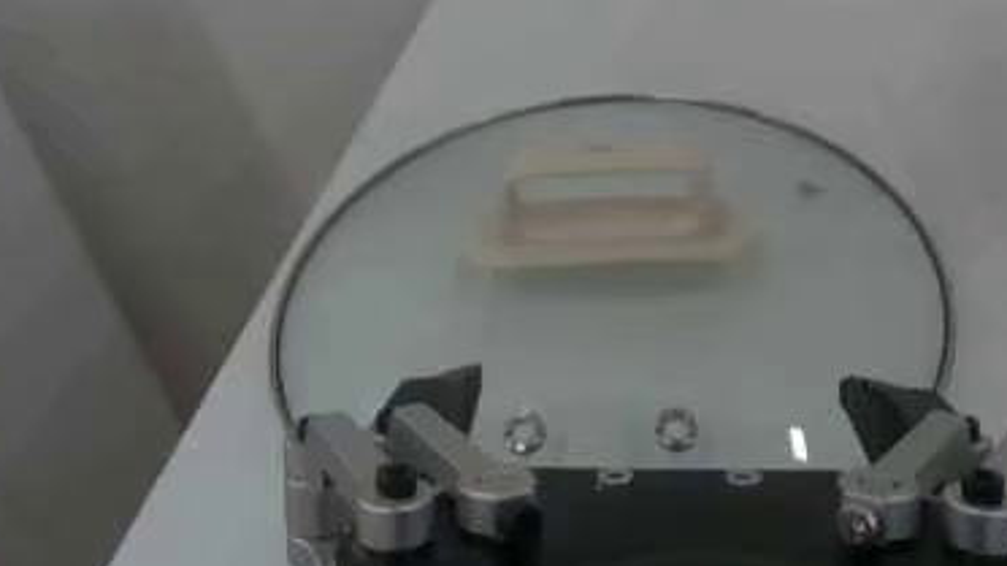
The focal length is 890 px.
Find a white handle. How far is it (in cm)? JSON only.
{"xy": [613, 207], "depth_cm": 36.2}
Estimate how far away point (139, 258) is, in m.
0.871
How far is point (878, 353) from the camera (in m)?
0.343
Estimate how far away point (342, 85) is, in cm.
73.9
